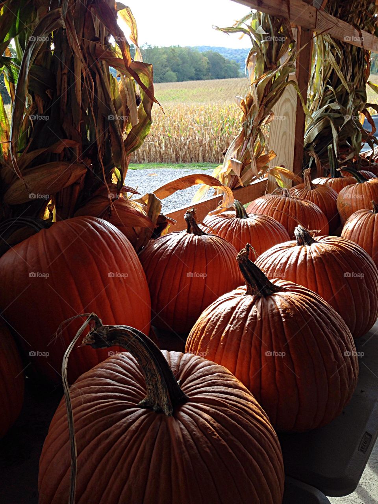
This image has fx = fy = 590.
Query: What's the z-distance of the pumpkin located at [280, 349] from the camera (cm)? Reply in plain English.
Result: Seen from the camera, the pumpkin located at [280, 349] lies at a depth of 100.3 centimetres.
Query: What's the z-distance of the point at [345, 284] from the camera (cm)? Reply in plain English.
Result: Seen from the camera, the point at [345, 284] lies at a depth of 118.0 centimetres.
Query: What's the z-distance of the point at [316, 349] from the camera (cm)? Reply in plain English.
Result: Seen from the camera, the point at [316, 349] lies at a depth of 100.8 centimetres.
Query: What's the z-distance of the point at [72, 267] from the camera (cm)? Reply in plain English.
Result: Seen from the camera, the point at [72, 267] lies at a depth of 101.4 centimetres.
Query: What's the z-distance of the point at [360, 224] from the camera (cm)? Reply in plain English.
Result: Seen from the camera, the point at [360, 224] lies at a depth of 147.3 centimetres.
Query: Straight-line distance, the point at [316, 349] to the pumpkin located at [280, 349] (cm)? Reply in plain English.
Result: The direct distance between the point at [316, 349] and the pumpkin located at [280, 349] works out to 6.1 centimetres.
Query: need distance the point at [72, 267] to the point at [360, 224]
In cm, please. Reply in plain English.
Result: The distance from the point at [72, 267] to the point at [360, 224] is 78.4 centimetres.
